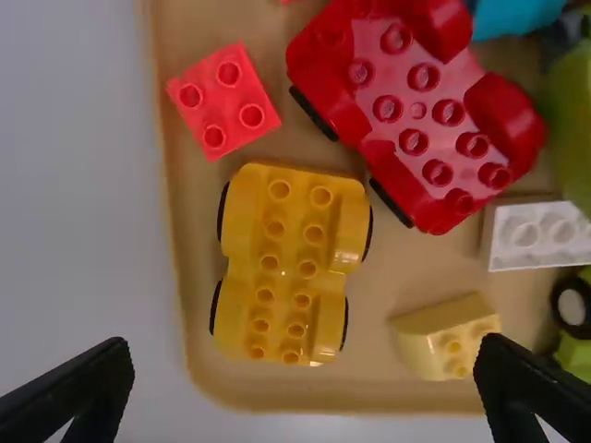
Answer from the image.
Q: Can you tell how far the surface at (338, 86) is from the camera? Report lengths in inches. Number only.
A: 4.8
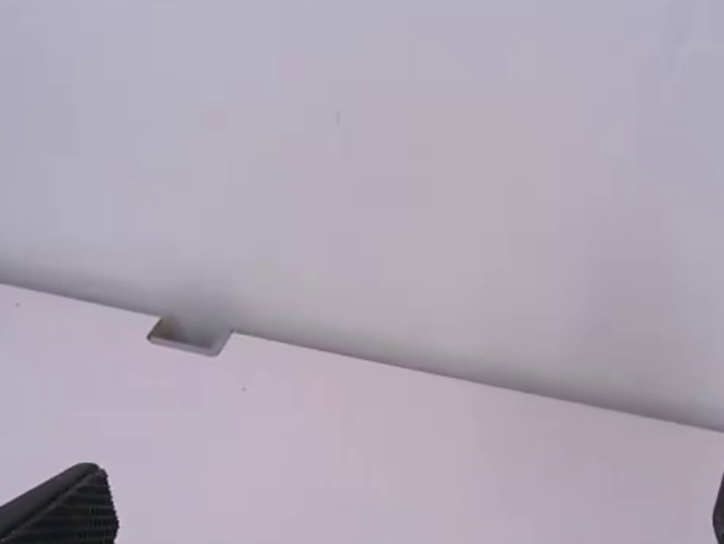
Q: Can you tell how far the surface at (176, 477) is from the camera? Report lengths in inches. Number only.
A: 17.1
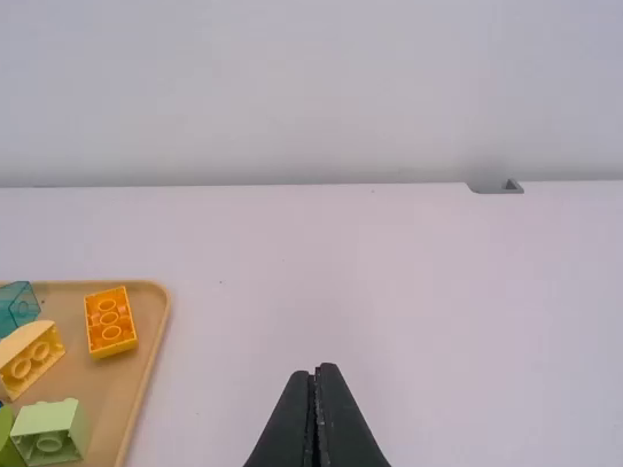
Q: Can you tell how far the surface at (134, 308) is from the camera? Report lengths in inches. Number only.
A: 14.7
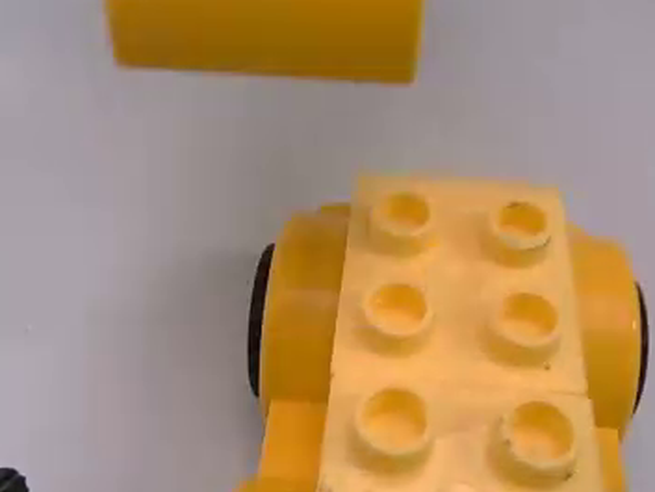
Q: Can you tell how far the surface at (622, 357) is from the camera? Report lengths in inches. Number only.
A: 4.1
